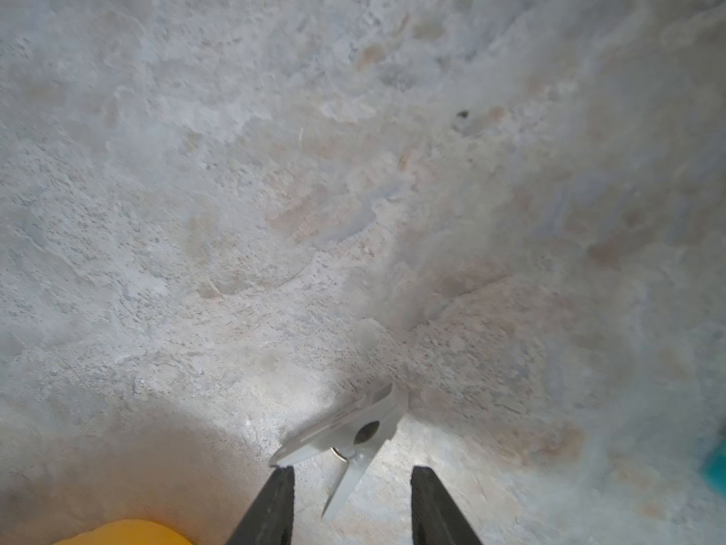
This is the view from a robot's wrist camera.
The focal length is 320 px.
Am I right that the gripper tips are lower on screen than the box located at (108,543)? No.
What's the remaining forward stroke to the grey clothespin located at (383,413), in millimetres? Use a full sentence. Along where the gripper points, the separation between its tips and the grey clothespin located at (383,413) is 25 mm.
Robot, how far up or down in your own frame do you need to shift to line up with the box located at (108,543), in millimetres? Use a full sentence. In end-effector coordinates, the vertical delta from the gripper's pointing axis to the box located at (108,543) is 55 mm down.
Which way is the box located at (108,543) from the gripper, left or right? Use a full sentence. Compared with the jaws, the box located at (108,543) is off to the left.
